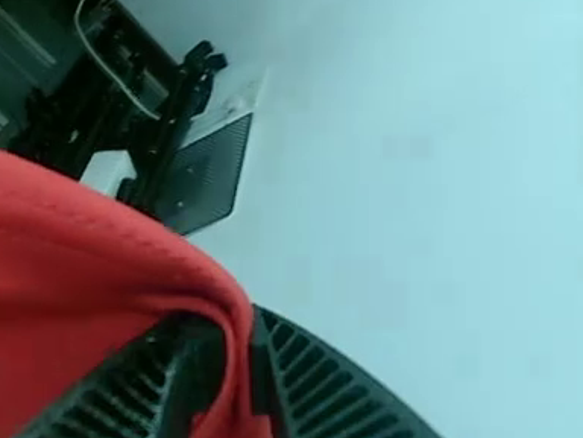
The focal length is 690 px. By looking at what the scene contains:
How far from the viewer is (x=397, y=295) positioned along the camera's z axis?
2.088 feet

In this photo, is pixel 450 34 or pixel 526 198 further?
pixel 450 34

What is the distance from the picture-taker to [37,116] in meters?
1.07

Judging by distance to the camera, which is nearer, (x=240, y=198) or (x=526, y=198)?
(x=526, y=198)

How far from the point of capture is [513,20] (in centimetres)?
72.5

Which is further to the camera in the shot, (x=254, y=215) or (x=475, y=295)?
(x=254, y=215)

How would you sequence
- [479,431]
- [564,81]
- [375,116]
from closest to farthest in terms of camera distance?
[479,431] < [564,81] < [375,116]

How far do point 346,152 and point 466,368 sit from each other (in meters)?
0.32

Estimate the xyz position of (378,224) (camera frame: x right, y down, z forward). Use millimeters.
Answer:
(88, 5, 700)

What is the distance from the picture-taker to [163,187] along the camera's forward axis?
102.4 centimetres

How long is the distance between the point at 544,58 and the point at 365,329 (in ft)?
1.03

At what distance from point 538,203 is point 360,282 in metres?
0.18

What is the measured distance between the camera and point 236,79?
1.06 meters

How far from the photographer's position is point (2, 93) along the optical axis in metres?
1.10

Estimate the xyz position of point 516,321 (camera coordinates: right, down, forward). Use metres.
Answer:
(0.175, 0.079, 0.544)

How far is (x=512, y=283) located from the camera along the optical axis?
22.22 inches

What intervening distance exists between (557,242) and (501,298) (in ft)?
0.21

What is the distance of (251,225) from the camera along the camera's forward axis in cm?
84.0

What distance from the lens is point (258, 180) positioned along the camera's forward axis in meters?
0.88

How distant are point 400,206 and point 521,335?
20.0cm

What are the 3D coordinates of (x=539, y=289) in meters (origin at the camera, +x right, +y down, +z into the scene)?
(0.194, 0.055, 0.546)

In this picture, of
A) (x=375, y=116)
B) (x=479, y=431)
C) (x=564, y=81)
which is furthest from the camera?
(x=375, y=116)

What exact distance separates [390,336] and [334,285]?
9.9cm
